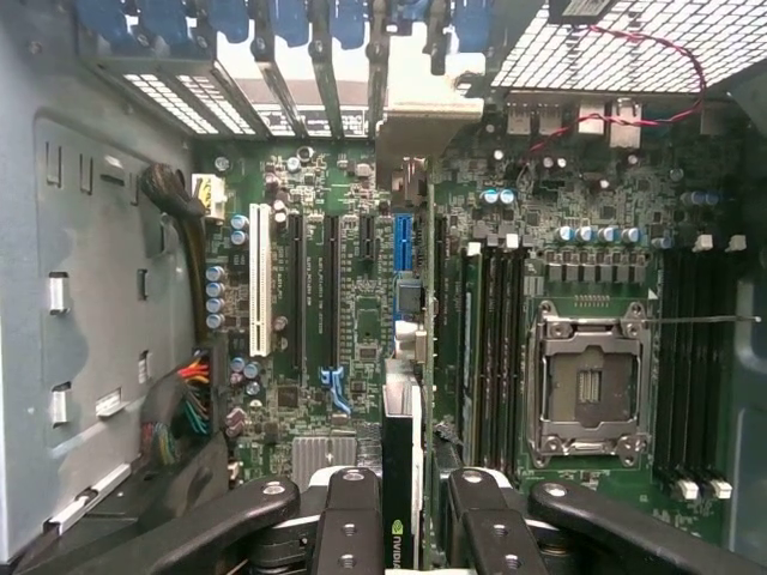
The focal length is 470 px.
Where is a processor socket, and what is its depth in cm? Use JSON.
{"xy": [587, 362], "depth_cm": 28.4}
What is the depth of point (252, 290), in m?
0.26
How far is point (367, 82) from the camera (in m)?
0.19
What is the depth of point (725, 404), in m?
0.29
